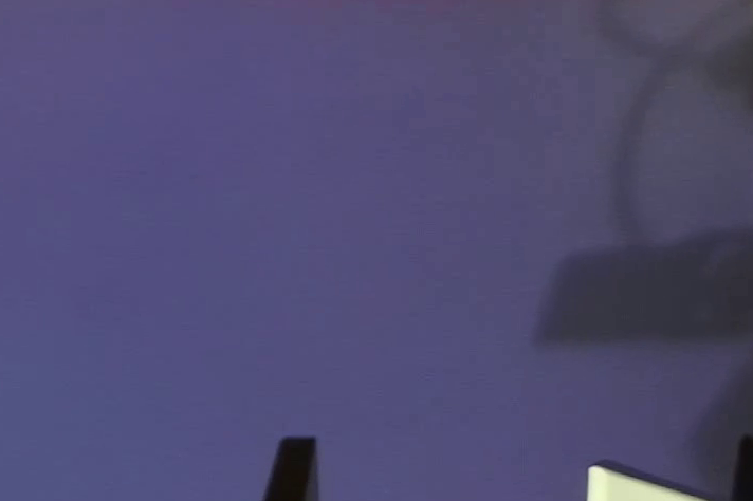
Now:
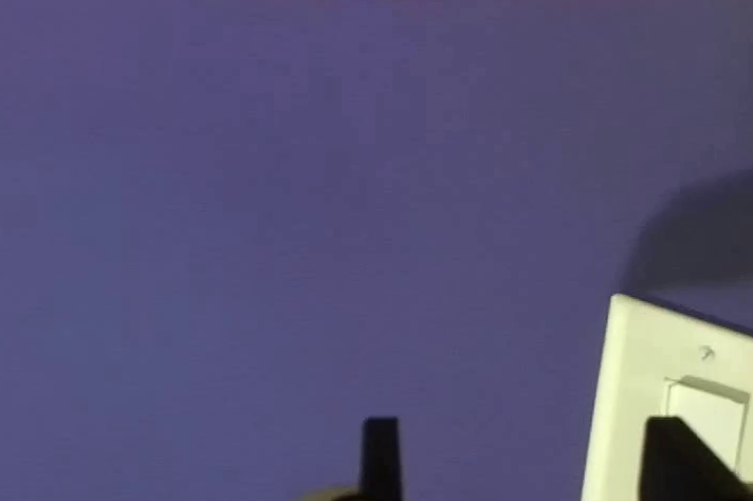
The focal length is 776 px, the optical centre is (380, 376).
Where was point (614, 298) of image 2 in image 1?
[592, 470]
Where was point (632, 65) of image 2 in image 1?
[589, 247]
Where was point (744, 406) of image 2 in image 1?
out of view
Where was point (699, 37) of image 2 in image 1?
[643, 223]
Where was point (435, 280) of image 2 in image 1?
[423, 456]
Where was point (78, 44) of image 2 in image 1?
[69, 226]
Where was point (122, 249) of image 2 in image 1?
[111, 432]
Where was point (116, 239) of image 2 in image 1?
[105, 421]
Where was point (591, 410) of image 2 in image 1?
out of view
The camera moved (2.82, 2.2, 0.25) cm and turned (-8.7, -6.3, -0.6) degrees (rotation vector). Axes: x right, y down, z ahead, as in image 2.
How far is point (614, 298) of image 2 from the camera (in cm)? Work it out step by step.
Match in image 1: (592, 470)
Lens distortion: small
Corrected for the turn = (592, 470) rotated by (8.7, 6.3, 0.6) degrees = (685, 356)
Parallax in x = 685 - 614 = 71 px
Pixels from centre = 685 - 380 = 305 px
Depth = (focal length · move right - pixels from centre · move ahead) / parallax = (776 · 2.82 - 305 · 0.25) / 71 = (2188.32 - 76.25) / 71 = 2112.07 / 71 = 29.7 cm
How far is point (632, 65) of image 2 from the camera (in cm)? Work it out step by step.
Match in image 1: (589, 247)
Lens distortion: small
Corrected for the turn = (589, 247) rotated by (8.7, 6.3, 0.6) degrees = (696, 117)
Parallax in x = 696 - 632 = 64 px
Pixels from centre = 696 - 380 = 316 px
Depth = (focal length · move right - pixels from centre · move ahead) / parallax = (776 · 2.82 - 316 · 0.25) / 64 = (2188.32 - 79) / 64 = 2109.32 / 64 = 33.0 cm
